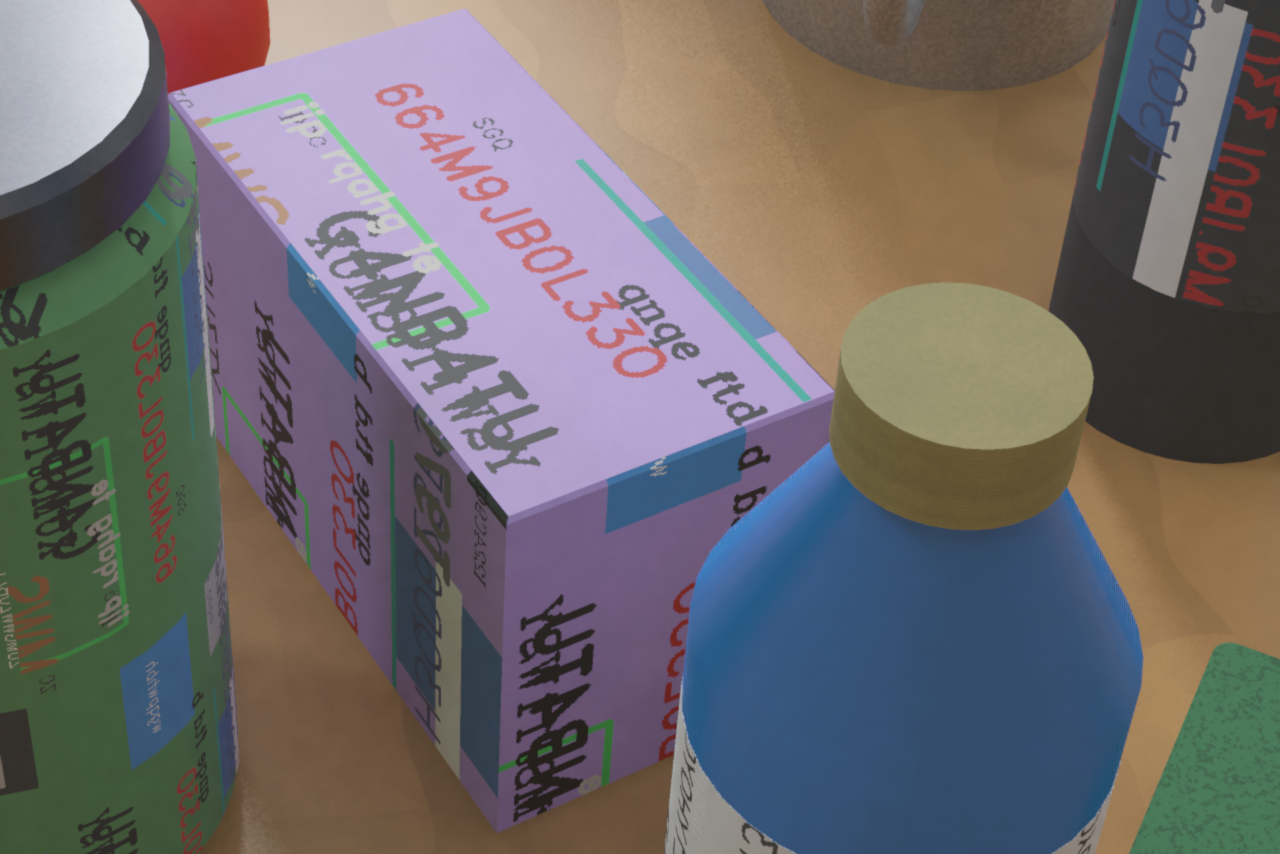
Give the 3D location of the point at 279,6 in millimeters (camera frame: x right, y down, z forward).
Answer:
(-87, -102, 623)

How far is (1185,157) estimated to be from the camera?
477 millimetres

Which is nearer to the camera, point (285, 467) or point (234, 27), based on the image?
point (285, 467)

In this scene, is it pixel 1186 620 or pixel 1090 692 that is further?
pixel 1186 620

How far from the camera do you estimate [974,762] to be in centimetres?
31.4

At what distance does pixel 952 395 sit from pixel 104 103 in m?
0.12

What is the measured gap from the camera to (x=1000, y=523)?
0.996 feet

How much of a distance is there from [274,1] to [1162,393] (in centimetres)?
24.3

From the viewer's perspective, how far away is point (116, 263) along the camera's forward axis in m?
0.34

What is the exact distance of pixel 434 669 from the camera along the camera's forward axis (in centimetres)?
44.2

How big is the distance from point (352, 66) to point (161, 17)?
7.5 centimetres

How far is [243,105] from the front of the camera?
1.525ft

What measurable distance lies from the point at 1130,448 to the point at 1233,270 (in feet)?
0.17

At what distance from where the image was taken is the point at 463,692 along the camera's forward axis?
1.419 ft

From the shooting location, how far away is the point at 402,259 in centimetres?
43.5

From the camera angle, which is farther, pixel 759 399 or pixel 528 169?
pixel 528 169

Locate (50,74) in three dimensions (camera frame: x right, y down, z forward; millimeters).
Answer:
(-78, -47, 343)

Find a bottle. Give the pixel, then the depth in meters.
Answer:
(915, 611), 0.310 meters
